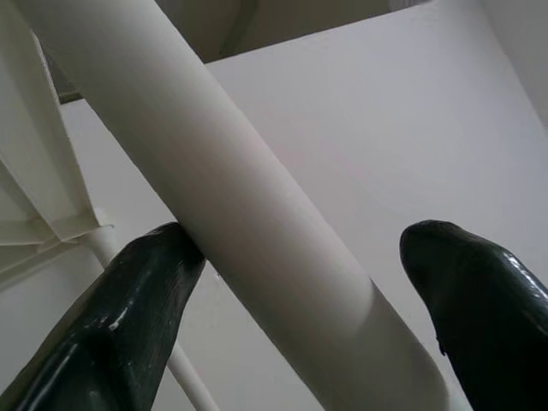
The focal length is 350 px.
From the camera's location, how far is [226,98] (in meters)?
0.089

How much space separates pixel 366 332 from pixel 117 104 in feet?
0.253

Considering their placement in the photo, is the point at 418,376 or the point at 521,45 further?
the point at 521,45

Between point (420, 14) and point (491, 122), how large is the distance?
315 millimetres

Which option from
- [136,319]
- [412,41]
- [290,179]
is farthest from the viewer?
[412,41]

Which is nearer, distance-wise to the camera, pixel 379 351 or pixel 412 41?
pixel 379 351

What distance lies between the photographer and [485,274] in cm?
6.6

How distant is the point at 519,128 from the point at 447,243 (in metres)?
0.990

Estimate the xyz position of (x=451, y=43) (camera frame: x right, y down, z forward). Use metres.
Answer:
(0.444, -0.386, 0.859)

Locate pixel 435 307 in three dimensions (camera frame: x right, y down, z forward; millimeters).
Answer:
(37, 25, 78)

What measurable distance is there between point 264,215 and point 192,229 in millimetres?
18

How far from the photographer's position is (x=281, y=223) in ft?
0.263

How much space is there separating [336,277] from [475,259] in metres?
0.029

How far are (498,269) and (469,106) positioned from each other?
3.006ft

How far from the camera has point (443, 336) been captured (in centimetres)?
7.6

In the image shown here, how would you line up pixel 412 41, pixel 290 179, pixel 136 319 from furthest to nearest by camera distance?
pixel 412 41, pixel 290 179, pixel 136 319

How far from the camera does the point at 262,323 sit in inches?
3.30

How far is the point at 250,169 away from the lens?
8.1 cm

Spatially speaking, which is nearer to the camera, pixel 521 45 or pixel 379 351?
pixel 379 351

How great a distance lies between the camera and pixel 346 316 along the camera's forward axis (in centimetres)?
7.8

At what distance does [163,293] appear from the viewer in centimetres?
7.2

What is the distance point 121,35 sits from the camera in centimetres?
7.8

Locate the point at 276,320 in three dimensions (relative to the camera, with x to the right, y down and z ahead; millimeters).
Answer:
(1, 28, 80)
